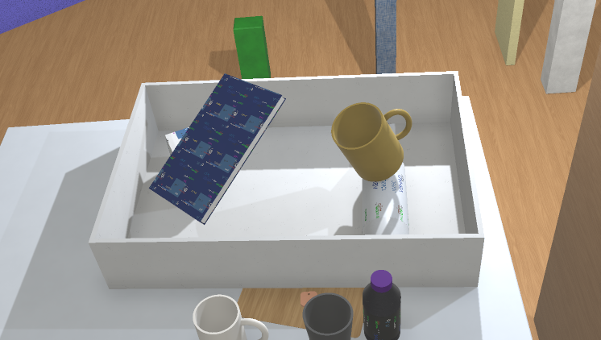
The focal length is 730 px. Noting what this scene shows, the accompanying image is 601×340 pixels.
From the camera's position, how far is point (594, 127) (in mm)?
1475

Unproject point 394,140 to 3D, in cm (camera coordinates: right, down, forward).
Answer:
(15.2, -4.8, 119.0)

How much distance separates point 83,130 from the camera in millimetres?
1514

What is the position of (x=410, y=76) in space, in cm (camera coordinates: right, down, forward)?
(20.4, -17.2, 135.8)

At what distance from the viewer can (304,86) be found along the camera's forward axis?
4.551 ft

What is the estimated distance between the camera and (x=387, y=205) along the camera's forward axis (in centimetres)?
118.6

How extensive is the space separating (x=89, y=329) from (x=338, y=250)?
41.7cm

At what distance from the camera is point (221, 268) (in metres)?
1.155

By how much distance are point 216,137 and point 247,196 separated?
139 mm

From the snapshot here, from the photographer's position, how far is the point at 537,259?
86.99 inches

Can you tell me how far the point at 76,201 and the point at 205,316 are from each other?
432mm

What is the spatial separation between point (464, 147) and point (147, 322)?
1.935 feet

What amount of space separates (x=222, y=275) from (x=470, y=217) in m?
0.405

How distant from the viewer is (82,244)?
128.8cm

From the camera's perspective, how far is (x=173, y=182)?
49.74 inches

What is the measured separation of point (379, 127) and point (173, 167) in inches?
14.36

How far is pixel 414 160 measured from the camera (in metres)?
1.362

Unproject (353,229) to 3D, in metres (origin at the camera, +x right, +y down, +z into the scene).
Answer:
(0.091, 0.102, 1.255)
